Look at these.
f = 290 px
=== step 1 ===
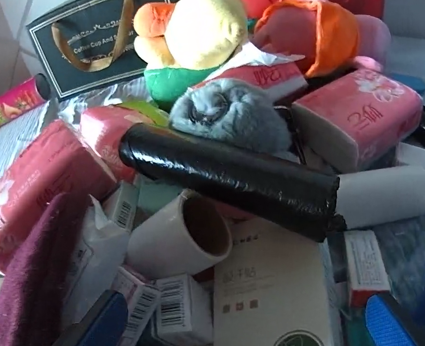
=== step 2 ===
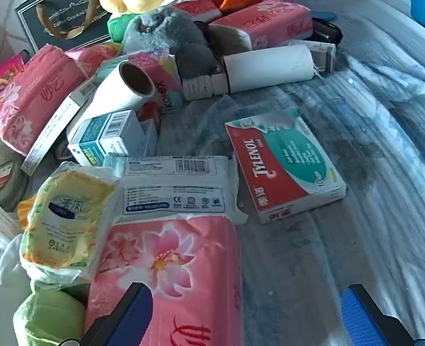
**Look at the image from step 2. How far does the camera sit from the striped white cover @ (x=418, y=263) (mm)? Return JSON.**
{"result_mm": 163}

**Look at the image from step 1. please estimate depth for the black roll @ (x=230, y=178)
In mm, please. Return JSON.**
{"result_mm": 164}

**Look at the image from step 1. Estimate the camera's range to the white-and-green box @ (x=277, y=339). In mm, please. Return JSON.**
{"result_mm": 136}

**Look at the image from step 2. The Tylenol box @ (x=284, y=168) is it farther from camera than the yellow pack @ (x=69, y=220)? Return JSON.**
{"result": true}

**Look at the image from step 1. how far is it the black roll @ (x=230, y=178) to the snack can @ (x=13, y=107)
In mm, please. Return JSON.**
{"result_mm": 579}

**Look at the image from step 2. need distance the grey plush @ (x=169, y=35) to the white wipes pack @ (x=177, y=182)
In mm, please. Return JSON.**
{"result_mm": 167}

